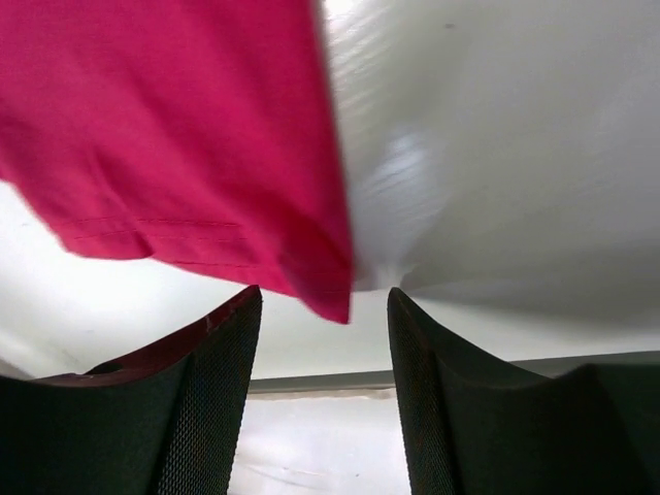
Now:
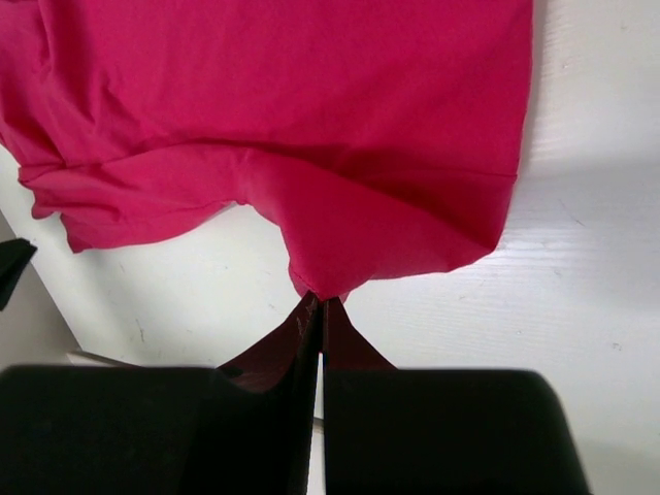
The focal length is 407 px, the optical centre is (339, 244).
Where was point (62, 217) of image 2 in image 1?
out of view
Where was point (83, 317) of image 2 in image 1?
[25, 361]
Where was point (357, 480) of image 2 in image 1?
on the gripper
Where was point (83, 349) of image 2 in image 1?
hidden
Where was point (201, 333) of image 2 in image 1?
[97, 329]
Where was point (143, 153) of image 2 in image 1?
out of view
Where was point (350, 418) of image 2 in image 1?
on the gripper
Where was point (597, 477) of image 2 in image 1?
out of view
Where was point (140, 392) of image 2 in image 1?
on the gripper
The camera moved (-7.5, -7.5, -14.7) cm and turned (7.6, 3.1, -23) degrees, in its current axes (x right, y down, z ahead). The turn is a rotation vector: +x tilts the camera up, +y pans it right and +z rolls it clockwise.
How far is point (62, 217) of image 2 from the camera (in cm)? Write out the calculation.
In image 1: out of view, so can't triangulate
Estimated depth ≈ 46.9 cm
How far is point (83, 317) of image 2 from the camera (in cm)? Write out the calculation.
In image 1: (25, 361)
Lens distortion: small
Corrected for the turn = (25, 361) rotated by (-7.6, -3.1, 23) degrees = (-55, 278)
Disparity in x = -55 - 83 = -138 px
Pixels from centre = -55 - 339 = -394 px
Depth = (focal length * move right - pixels from centre * move ahead) / disparity = (407 * (-7.5) - (-394) * (-14.7)) / (-138) = (-3052.5 - 5791.8) / (-138) = -8844.3 / (-138) = 64.1 cm
